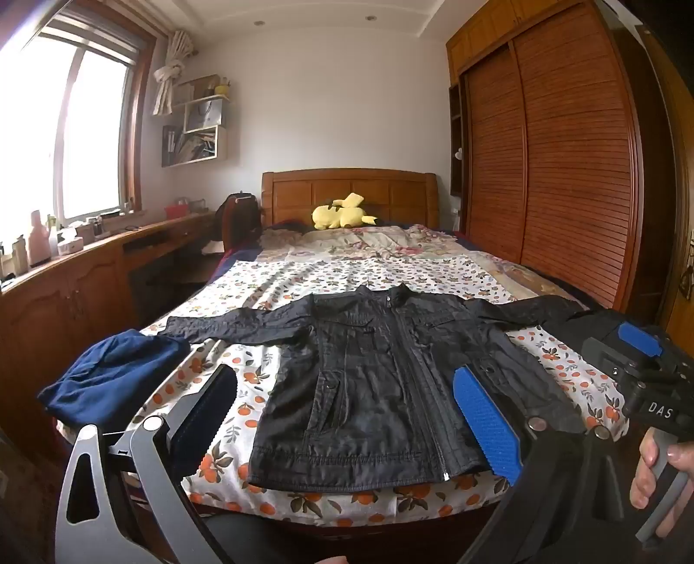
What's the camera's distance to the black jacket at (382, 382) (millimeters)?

About 461 millimeters

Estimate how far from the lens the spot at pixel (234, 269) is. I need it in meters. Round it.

About 1.25 meters

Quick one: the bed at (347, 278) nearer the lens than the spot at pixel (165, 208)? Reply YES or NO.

YES

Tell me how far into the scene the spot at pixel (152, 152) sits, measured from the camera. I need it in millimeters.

About 1524 millimeters

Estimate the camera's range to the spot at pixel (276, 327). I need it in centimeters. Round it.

About 65 centimeters

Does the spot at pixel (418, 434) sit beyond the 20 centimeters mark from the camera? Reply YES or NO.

YES

